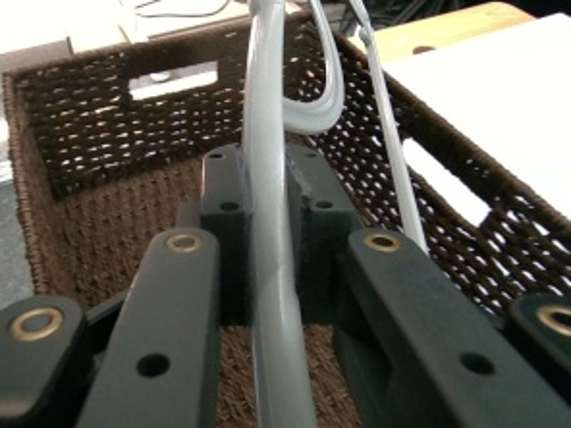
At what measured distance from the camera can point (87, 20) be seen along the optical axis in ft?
5.453

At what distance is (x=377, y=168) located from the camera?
35.7 cm

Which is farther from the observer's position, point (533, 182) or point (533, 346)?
point (533, 182)

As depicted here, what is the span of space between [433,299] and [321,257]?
28mm

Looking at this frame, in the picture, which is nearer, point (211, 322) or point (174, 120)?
point (211, 322)

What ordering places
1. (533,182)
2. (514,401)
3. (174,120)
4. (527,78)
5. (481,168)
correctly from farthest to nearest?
(527,78) → (533,182) → (174,120) → (481,168) → (514,401)

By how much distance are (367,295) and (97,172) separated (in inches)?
13.43

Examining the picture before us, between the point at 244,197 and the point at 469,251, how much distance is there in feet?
0.811

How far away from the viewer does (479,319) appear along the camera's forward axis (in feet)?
0.212

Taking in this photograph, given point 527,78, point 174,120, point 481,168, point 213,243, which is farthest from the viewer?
point 527,78

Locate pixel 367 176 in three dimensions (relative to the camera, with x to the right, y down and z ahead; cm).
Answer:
(6.8, -3.2, 36.6)

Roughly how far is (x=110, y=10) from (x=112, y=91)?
1.749 meters

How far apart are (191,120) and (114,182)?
0.297 feet

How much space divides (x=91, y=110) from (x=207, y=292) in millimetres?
306

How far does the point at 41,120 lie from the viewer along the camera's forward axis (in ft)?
0.985

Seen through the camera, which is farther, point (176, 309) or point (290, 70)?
point (290, 70)

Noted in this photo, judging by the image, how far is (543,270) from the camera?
10.19 inches

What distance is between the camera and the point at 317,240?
0.090 m

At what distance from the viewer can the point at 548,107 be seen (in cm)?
53.9

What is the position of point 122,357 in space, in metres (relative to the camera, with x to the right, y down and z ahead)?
(-0.021, 0.019, 0.052)

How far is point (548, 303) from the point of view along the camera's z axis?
0.235 ft

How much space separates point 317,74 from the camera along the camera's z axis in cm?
38.4

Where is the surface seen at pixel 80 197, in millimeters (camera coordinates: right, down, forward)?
(-176, -14, 339)
